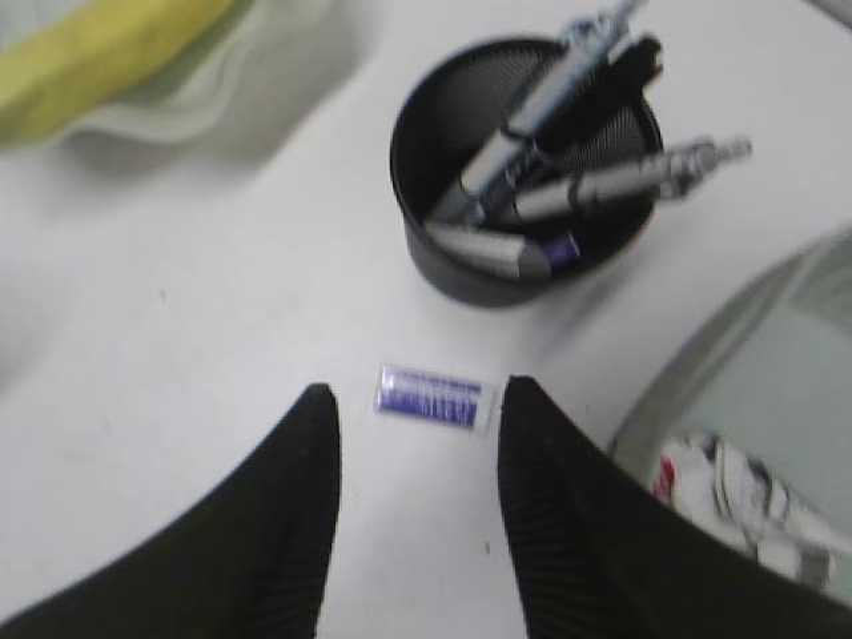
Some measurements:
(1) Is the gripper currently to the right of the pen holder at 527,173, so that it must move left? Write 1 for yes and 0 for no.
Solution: 0
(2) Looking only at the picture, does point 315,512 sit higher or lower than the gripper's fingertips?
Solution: Lower
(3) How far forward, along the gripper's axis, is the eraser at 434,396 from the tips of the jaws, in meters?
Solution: Approximately 0.136 m
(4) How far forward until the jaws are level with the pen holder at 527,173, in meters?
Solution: Approximately 0.116 m
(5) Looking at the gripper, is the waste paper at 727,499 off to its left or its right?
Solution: Right
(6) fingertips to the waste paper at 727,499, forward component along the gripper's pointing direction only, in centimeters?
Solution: Approximately 8.9 cm
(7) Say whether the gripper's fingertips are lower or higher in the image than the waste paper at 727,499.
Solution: Higher
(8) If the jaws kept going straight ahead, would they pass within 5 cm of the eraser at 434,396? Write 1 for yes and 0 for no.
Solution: 0
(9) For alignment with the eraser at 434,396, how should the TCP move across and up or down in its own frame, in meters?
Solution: Right 0.007 m and down 0.082 m
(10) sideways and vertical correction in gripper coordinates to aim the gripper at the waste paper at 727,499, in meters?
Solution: Right 0.115 m and down 0.098 m
